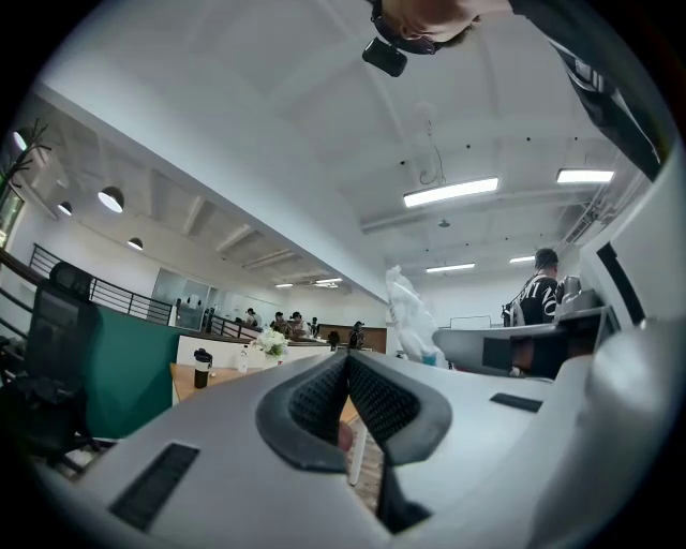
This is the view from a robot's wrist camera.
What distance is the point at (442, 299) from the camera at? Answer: Around 460 centimetres.
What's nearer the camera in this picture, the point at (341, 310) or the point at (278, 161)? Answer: The point at (278, 161).
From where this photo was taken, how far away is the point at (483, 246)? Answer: Around 335 centimetres.
